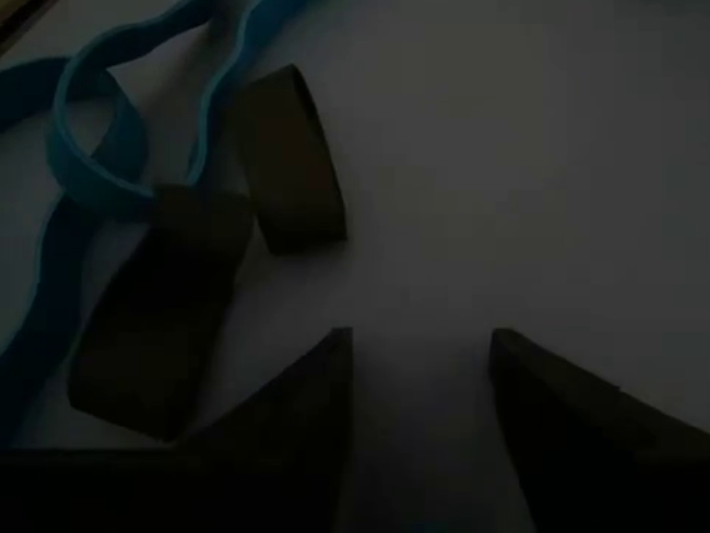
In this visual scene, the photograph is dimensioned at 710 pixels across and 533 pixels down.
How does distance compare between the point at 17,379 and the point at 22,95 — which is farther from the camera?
the point at 22,95

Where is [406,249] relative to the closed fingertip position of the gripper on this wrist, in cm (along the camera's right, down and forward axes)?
(-0.5, -2.3, 0.4)

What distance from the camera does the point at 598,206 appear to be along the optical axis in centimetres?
11.5

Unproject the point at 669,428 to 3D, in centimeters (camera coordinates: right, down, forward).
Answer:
(4.2, 2.2, 6.2)

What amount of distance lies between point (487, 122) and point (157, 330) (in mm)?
95

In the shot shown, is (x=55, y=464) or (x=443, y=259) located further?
(x=443, y=259)

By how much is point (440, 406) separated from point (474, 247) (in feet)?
0.12

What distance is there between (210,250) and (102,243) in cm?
3.3

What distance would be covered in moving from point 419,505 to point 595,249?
69mm

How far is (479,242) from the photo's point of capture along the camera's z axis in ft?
0.37

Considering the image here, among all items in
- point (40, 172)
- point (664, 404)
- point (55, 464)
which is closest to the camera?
point (55, 464)

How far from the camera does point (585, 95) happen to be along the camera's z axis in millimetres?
129

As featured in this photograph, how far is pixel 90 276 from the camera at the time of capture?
11.5 centimetres

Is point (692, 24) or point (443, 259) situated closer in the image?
point (443, 259)

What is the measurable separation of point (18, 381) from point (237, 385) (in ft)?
0.15

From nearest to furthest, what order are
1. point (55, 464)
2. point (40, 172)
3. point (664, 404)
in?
point (55, 464), point (664, 404), point (40, 172)

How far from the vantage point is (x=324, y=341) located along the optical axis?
3.84 inches

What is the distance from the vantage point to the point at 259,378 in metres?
0.10

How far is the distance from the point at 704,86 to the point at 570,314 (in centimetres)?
8.2

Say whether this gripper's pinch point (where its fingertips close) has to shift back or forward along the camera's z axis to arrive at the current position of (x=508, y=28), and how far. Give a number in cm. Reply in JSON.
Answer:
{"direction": "forward", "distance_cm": 3.3}

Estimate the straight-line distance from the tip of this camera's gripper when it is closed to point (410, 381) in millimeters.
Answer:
12

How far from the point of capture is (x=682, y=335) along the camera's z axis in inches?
3.62

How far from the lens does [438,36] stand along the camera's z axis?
139mm

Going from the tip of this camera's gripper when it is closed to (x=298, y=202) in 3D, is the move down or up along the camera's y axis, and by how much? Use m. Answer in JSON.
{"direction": "up", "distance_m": 0.034}

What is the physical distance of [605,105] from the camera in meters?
0.13

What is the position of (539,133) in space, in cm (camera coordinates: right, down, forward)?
(4.9, -3.5, 12.5)

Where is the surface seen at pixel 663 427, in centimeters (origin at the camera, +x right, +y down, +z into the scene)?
(4.2, 2.2, 6.2)
